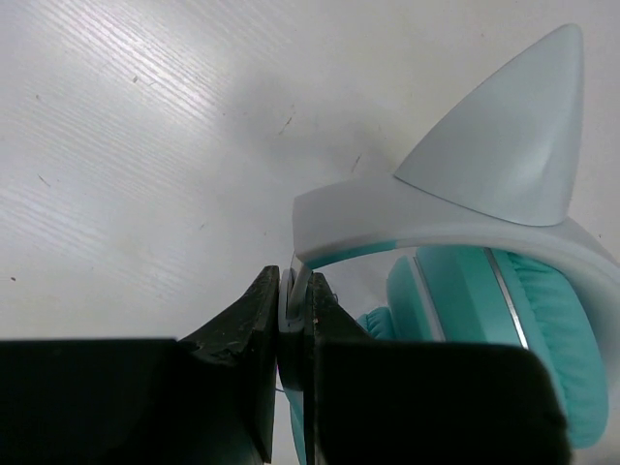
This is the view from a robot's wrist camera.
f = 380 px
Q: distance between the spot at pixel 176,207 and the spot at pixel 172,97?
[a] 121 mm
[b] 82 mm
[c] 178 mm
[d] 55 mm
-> [b] 82 mm
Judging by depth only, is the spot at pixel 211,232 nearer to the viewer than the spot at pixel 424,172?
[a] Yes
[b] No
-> [b] No
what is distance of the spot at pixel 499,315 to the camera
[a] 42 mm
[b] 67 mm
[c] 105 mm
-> [c] 105 mm
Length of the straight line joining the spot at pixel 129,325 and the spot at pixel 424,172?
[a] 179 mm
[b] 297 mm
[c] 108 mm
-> [b] 297 mm
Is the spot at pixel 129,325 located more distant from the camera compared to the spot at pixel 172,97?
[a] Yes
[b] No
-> [a] Yes
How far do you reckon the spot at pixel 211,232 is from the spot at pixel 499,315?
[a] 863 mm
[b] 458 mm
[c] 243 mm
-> [c] 243 mm
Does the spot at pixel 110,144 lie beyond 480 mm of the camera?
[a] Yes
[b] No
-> [b] No
